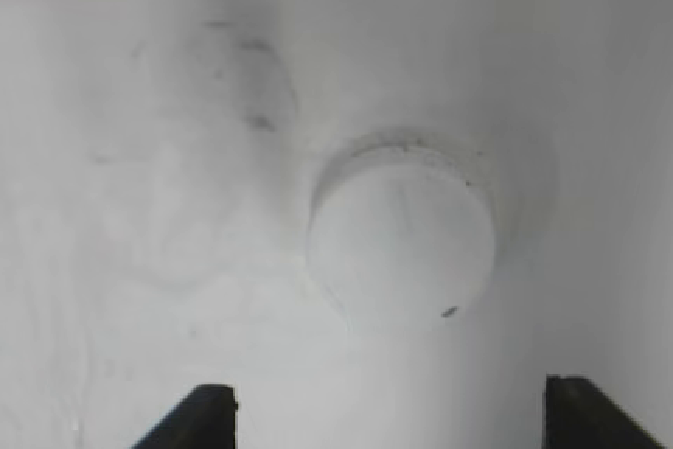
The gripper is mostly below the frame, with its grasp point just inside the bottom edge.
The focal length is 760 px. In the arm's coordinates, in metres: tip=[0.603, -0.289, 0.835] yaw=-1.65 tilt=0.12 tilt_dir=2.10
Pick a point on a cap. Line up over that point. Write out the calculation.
Cap: pixel (400, 236)
Spot straight below the gripper: (408, 287)
Offset right in the picture ≈ -0.002 m
Offset up in the picture ≈ 0.012 m
Picture right, in the arm's axes = (cos(yaw), sin(yaw)) = (cos(-1.65), sin(-1.65)) = (-0.079, -0.997)
Picture up, in the arm's axes = (-sin(yaw), cos(yaw)) = (0.997, -0.079)
Move = offset right × picture right + offset up × picture up = -0.002 × (-0.079, -0.997) + 0.012 × (0.997, -0.079) = (0.012, 0.001) m
Goal = tip + move = (0.603, -0.289) + (0.012, 0.001) = (0.615, -0.288) m
Length of the move = √(0.012² + 0.001²) = 0.012 m
Lined up before moving (within 0.02 m)? 0.012 < 0.02, so yes
